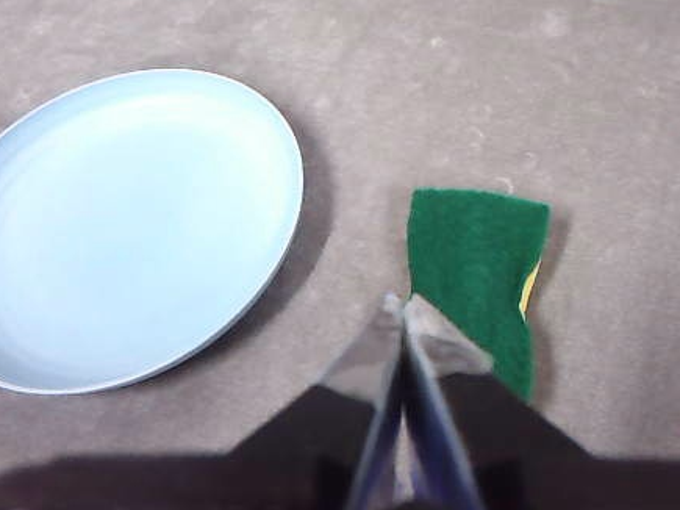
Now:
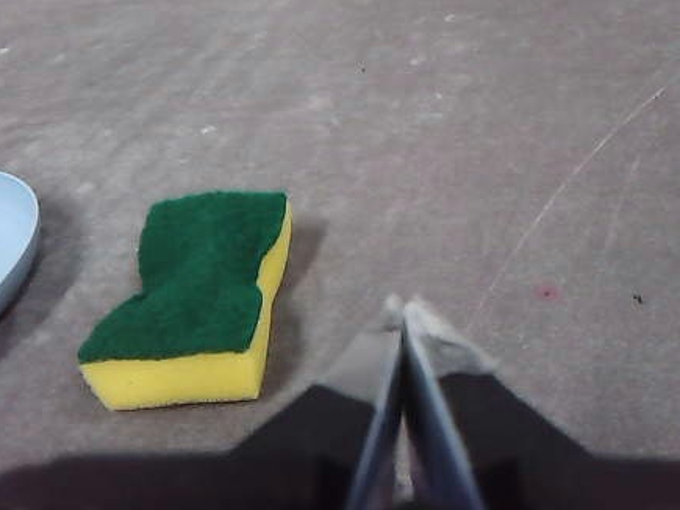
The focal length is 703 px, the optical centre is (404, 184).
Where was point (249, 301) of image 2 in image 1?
[523, 347]
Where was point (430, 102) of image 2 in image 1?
out of view
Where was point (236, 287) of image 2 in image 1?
[509, 322]
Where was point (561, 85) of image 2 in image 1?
out of view
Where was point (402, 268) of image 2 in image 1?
[652, 296]
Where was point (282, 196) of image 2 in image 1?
[544, 208]
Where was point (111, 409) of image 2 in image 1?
hidden
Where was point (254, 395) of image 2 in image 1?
hidden
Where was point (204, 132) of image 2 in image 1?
[433, 45]
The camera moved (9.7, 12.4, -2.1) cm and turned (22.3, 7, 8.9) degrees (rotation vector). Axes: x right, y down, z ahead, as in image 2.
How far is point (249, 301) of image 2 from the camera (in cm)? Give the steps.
In image 1: (523, 347)
Lens distortion: small
Corrected for the turn = (523, 347) rotated by (-22.3, -7, -8.9) degrees = (500, 656)
Parallax in y = 656 - 301 = 355 px
Pixels from centre = 656 - 184 = 472 px
Depth = (focal length · move down - pixels from centre · move ahead) / parallax = (703 · 12.4 - 472 · (-2.1)) / 355 = (8717.2 - (-991.2)) / 355 = 9708.4 / 355 = 27.3 cm
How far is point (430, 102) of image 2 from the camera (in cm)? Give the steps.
In image 1: out of view, so can't triangulate
Estimated depth ≈ 46.2 cm
